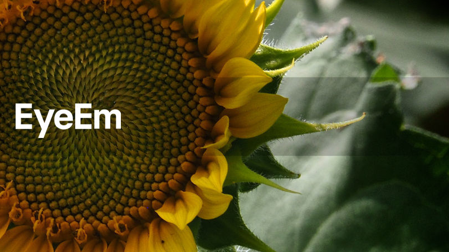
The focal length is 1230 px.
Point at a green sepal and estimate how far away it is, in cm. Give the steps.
Location: (291, 129)
Opposite edges: (243, 141), (365, 114)
Apparent size = √((365 − 243)² + (141 − 114)²) = 125 px
Real size ≈ 3.2 cm
Distance = focal length × real size ÷ apparent size = 1230 × 3.2 ÷ 125 = 31.5 cm
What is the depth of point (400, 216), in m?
0.394
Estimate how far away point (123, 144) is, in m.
0.352
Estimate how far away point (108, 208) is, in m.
0.352
